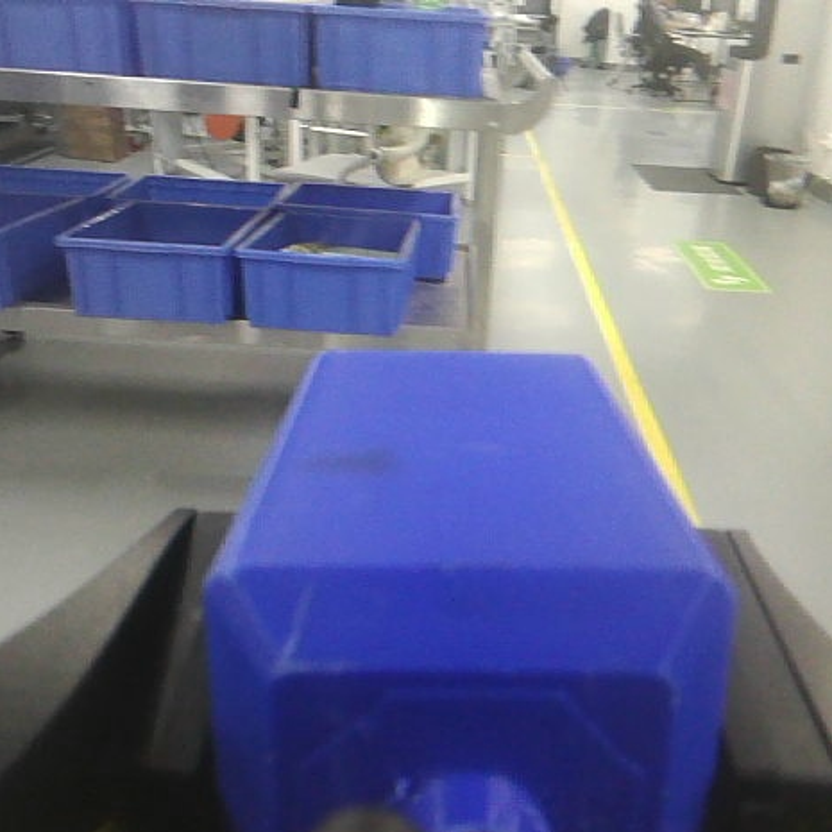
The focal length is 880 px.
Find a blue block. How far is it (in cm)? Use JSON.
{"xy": [455, 466], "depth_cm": 9.3}
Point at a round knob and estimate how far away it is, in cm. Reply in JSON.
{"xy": [464, 815], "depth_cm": 6.8}
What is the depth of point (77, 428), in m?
2.147
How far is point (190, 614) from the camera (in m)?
0.097
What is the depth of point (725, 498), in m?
2.018
